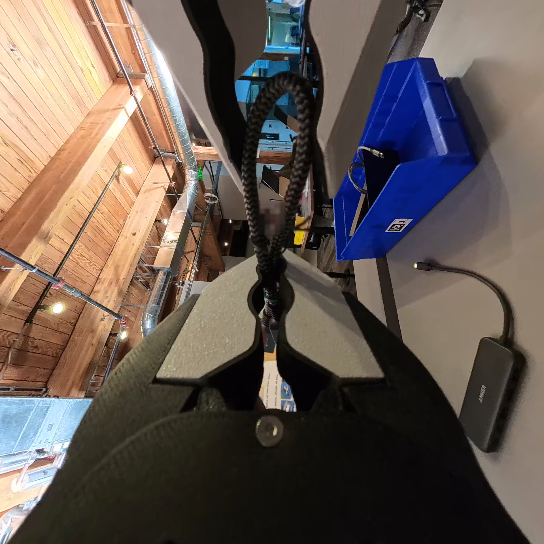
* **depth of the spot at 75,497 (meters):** 0.04
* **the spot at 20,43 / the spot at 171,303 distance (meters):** 3.72
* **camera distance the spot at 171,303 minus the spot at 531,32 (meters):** 4.38
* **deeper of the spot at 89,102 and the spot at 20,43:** spot at 89,102
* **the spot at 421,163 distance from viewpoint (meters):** 0.28
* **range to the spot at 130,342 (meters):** 3.90
